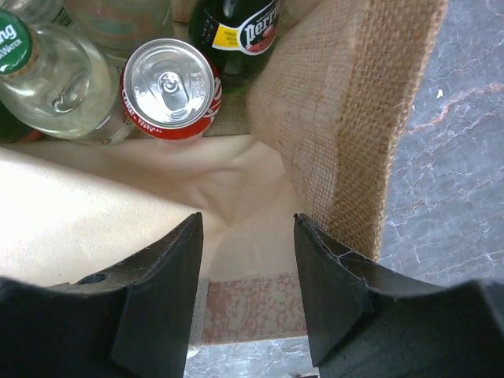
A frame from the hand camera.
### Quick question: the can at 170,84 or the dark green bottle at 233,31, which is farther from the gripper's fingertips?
the dark green bottle

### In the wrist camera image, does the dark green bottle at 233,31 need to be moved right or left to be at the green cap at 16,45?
left

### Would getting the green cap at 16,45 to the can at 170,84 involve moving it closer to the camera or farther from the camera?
farther

